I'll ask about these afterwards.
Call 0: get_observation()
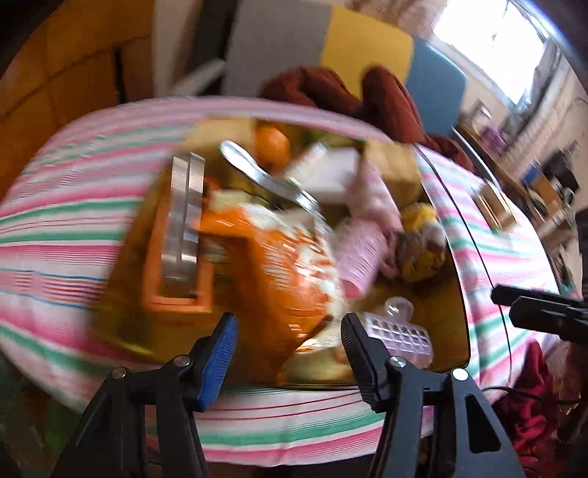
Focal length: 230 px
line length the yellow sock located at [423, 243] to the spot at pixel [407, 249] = 0.6 inches
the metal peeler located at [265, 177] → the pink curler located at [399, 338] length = 6.3 inches
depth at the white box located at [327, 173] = 8.7 inches
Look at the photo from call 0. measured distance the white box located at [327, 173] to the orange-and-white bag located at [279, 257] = 5.6 inches
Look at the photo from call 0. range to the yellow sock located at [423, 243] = 6.6 inches
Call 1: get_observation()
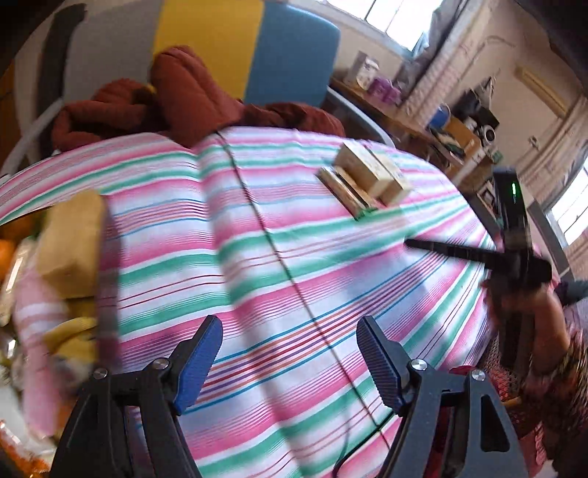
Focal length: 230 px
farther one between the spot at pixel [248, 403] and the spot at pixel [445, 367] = the spot at pixel [445, 367]
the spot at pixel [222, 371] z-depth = 6.3 inches
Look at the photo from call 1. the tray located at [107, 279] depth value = 6.3 inches
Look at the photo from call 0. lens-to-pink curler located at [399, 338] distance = 5.4 inches
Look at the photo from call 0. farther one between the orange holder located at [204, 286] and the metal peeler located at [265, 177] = the metal peeler
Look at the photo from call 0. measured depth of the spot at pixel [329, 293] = 4.7 inches
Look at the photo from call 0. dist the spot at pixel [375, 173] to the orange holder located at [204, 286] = 7.0 inches
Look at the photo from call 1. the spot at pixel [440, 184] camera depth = 23.0 inches
